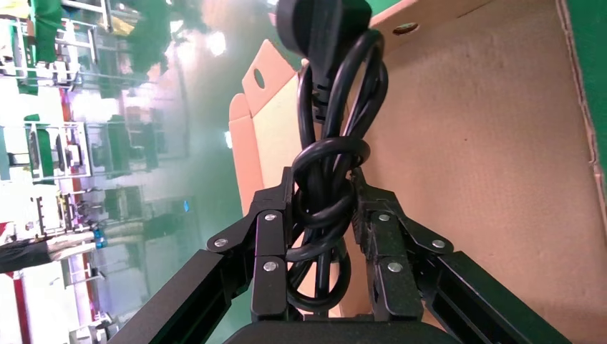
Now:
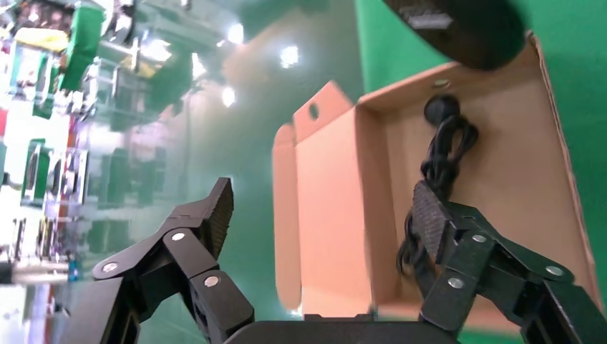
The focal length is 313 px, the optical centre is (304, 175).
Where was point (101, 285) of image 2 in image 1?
on the gripper
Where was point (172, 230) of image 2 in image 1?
on the gripper
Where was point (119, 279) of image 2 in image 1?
on the gripper
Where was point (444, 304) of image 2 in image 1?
on the gripper
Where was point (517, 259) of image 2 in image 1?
on the gripper
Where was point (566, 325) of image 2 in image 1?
on the gripper
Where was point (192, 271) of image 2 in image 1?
on the gripper
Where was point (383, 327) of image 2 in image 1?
on the gripper
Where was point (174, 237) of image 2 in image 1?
on the gripper
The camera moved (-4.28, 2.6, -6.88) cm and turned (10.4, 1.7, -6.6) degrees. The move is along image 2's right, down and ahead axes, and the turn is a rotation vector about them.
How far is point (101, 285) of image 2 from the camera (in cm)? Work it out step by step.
In image 1: it moves with the camera, so can't triangulate
Depth ≈ 8.8 cm
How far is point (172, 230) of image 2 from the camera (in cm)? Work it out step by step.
In image 1: it moves with the camera, so can't triangulate
Depth ≈ 11.5 cm
